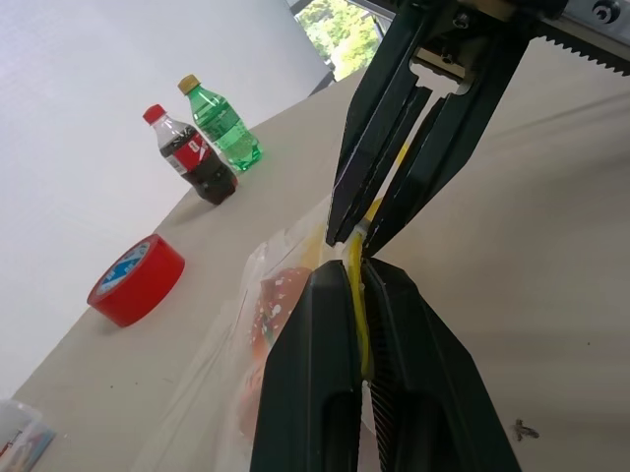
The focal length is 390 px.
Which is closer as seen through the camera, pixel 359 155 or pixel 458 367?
pixel 458 367

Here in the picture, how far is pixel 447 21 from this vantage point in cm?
11.6

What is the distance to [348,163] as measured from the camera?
4.46 inches

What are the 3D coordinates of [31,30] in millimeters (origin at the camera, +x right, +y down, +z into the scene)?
(-550, -402, 731)

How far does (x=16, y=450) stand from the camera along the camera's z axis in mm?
343

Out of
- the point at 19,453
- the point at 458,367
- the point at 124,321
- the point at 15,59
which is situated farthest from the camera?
the point at 15,59

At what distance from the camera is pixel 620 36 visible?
104 mm

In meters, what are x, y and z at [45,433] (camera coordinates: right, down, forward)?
(-0.254, 0.183, 0.357)

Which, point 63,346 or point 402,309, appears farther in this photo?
point 63,346

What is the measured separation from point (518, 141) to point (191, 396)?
28.5 cm

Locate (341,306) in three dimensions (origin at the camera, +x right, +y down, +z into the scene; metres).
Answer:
(0.005, 0.013, 0.073)

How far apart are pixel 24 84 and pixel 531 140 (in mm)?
858

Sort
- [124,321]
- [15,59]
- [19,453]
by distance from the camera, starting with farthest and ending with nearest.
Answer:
1. [15,59]
2. [124,321]
3. [19,453]

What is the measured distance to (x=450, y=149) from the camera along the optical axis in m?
0.12

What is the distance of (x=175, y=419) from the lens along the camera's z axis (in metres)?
0.27

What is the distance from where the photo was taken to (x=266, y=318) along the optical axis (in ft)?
0.81

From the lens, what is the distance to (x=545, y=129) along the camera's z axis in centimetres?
24.4

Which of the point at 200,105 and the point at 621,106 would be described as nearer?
the point at 621,106

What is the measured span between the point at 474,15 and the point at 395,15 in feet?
0.08

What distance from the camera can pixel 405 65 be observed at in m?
0.12

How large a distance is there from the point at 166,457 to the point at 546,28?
0.29 meters

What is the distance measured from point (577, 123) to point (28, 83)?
882mm

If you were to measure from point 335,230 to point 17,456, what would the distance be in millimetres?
406
